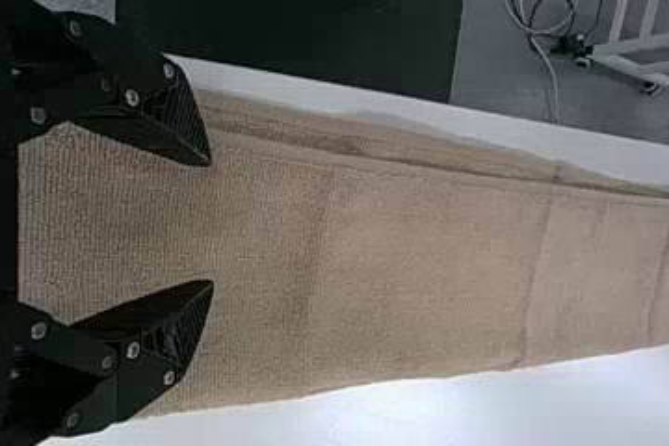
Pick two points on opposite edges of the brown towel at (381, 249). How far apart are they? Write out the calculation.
Real span ≈ 18.1 cm
Edges: (366, 125), (397, 378)
Span in pixels = √((397 - 366)² + (378 - 125)²) = 255 px
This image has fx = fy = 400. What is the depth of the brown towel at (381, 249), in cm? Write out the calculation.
Depth = focal length · real span / span in pixels = 400 · 18.1 / 255 = 28.4 cm
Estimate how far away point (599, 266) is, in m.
0.38
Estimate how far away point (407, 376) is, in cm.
29.9
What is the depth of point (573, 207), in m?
0.35
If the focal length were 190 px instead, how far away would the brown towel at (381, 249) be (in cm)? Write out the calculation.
Depth = focal length · real span / span in pixels = 190 · 18.1 / 255 = 13.5 cm
